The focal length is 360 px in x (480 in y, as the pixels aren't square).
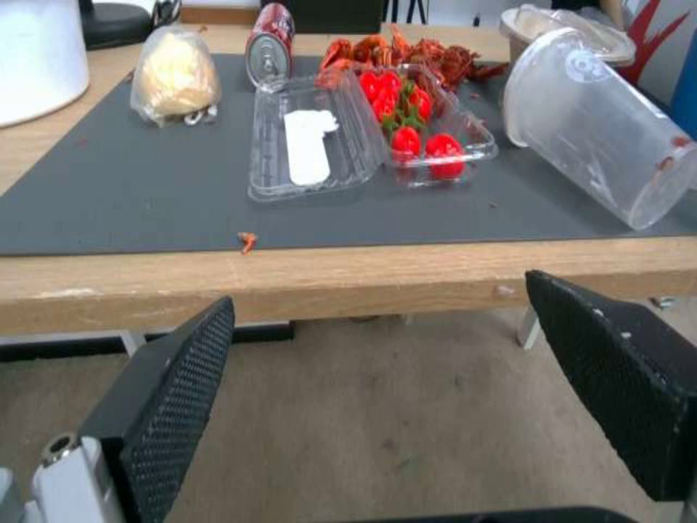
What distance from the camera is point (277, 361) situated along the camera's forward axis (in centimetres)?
113.6

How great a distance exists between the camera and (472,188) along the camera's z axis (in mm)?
311

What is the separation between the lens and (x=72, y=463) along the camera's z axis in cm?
6.2

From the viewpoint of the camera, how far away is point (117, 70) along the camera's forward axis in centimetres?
47.4

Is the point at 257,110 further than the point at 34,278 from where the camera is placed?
Yes

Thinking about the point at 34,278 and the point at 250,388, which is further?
the point at 250,388

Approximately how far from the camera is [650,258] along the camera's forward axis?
0.260 metres

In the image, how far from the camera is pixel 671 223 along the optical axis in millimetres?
292

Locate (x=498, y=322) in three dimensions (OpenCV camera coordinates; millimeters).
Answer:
(560, 155, 1300)

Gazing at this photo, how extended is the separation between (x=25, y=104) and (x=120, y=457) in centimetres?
42.0

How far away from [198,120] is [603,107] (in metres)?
0.374

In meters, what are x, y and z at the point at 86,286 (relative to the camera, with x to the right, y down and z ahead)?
(-0.160, 0.009, 0.215)

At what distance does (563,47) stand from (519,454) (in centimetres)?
89.6

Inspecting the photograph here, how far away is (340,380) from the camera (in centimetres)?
109.3

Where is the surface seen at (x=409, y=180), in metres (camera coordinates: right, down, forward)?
(0.053, -0.054, 0.298)

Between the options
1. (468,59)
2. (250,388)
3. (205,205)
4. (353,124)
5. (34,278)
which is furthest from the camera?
(250,388)

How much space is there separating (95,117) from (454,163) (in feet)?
1.194

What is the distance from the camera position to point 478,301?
24.0 centimetres

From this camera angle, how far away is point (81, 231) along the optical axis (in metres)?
0.247

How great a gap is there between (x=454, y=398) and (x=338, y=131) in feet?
2.913

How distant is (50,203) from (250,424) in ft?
2.638

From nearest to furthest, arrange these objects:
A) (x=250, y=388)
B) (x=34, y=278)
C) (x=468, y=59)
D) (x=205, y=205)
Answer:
(x=34, y=278) < (x=205, y=205) < (x=468, y=59) < (x=250, y=388)

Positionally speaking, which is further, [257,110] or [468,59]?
[468,59]
